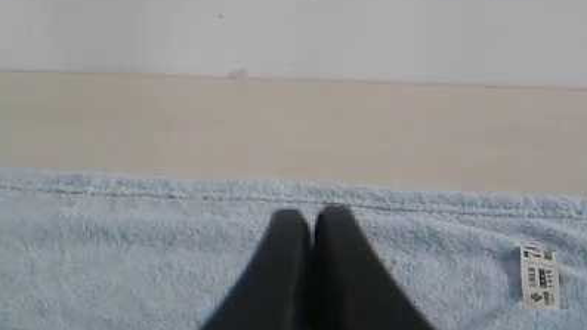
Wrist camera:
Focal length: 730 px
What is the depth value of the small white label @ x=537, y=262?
43.3 cm.
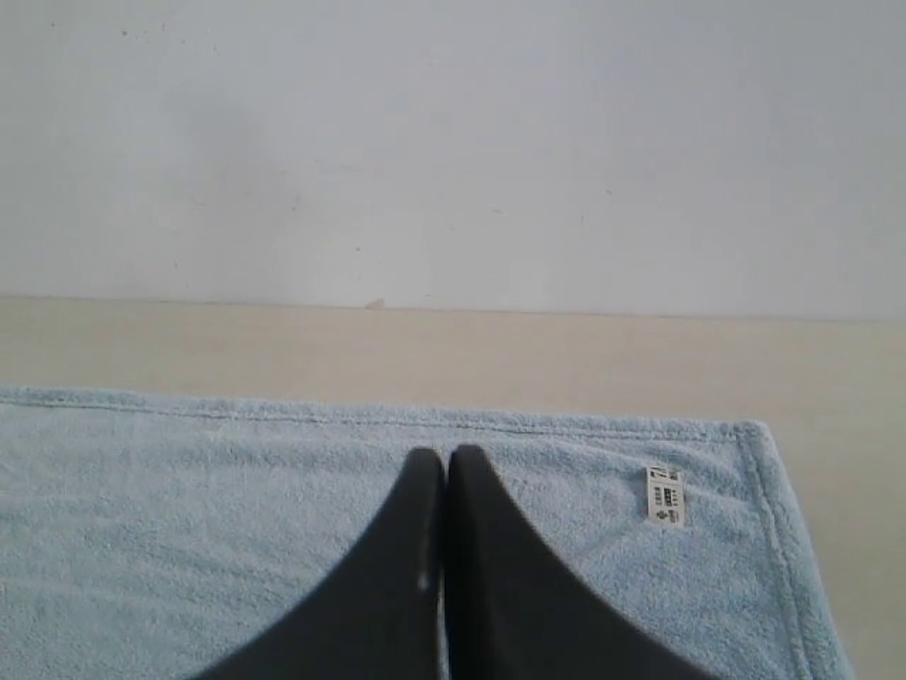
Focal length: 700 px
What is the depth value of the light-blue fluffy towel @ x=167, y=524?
41.8 cm.
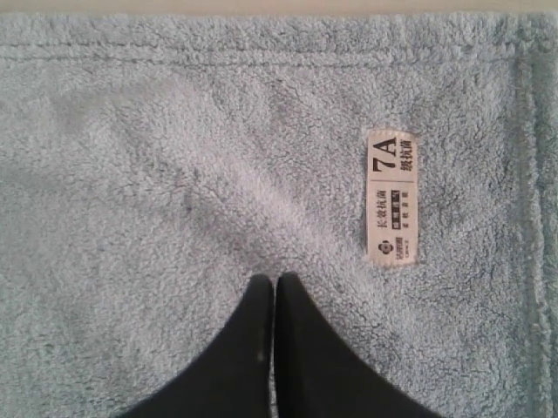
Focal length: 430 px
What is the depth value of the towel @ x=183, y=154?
18.8 cm.
